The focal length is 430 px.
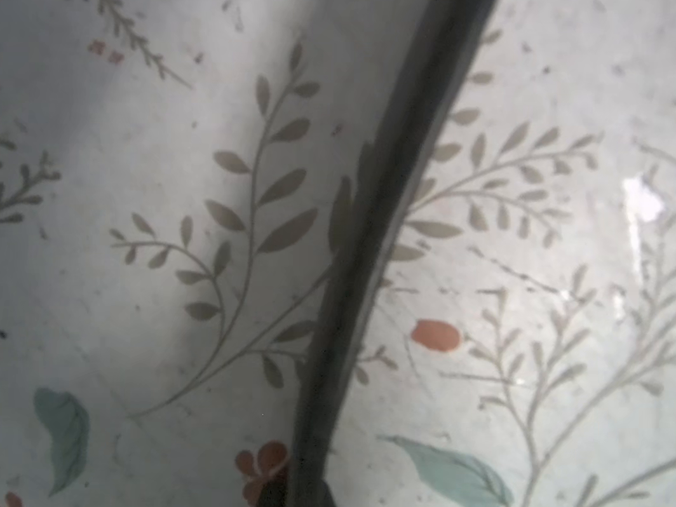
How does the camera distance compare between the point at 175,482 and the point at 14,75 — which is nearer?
the point at 14,75

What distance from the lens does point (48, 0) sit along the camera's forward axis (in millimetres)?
72

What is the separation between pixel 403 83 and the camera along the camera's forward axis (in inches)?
2.98

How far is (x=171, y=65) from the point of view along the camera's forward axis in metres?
0.07

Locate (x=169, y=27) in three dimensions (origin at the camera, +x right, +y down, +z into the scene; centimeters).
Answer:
(-3.0, -3.7, 7.4)

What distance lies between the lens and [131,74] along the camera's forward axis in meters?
0.07

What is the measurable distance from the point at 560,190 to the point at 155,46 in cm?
7.6

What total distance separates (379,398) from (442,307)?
0.02 metres

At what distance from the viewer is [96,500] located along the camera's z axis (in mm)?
97

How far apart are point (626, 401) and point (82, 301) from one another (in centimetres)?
11.2

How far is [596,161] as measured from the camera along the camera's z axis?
0.08 metres

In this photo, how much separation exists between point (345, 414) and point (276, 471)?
21mm

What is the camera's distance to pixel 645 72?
0.08 meters

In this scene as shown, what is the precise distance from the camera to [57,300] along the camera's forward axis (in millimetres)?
86

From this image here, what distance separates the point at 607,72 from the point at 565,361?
0.05 meters

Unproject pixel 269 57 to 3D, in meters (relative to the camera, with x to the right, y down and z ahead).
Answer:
(-0.012, -0.032, 0.075)

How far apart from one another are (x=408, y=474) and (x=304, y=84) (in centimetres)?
7.8

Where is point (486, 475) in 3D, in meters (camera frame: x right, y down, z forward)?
(0.031, 0.044, 0.095)

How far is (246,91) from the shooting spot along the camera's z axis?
0.250 ft
